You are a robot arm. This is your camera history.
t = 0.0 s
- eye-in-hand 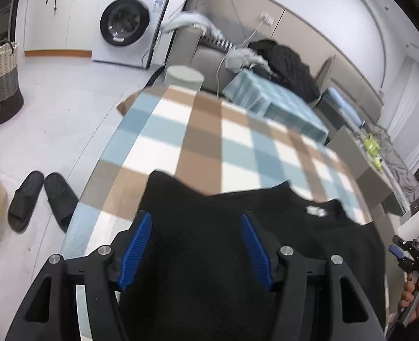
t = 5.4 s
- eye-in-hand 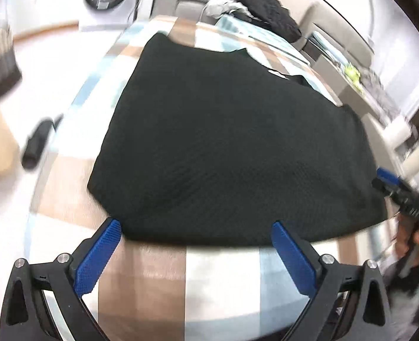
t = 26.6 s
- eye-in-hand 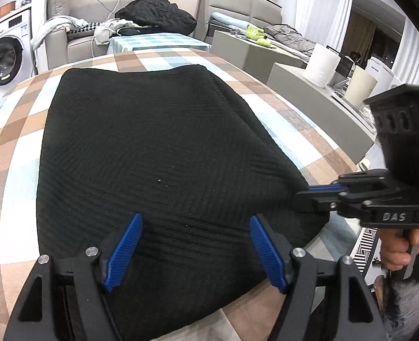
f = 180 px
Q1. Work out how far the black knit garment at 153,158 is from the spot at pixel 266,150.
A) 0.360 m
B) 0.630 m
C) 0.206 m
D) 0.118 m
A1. D

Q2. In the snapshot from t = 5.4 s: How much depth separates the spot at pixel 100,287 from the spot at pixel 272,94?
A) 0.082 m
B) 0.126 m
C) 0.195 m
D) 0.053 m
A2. C

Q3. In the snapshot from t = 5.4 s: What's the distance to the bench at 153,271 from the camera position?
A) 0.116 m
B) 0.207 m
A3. A

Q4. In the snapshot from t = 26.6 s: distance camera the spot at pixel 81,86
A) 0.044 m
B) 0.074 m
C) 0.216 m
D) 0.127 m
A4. C

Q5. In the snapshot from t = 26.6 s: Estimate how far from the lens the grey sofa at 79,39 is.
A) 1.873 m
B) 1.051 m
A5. B

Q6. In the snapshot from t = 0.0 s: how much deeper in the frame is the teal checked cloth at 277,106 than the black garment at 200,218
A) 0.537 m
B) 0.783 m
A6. B

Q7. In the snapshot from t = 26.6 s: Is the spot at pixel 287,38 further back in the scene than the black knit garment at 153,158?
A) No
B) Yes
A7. B

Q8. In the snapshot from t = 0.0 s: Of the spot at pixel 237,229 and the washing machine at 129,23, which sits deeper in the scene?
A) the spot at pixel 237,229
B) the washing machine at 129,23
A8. B

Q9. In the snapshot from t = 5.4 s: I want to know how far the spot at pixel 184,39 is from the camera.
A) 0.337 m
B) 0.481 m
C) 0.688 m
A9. A

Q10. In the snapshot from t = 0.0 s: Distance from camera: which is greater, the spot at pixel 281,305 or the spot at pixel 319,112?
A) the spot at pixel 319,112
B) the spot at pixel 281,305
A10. A

